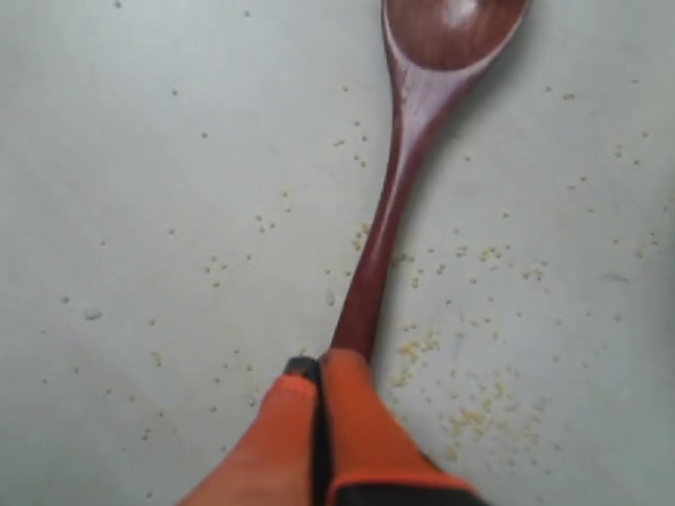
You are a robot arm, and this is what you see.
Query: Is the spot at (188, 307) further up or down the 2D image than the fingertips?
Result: Up.
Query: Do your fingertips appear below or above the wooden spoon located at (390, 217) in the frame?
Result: Below.
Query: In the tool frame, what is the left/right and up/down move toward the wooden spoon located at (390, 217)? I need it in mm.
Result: Right: 21 mm, then up: 26 mm.
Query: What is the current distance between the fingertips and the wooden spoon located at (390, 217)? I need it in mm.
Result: 62 mm.
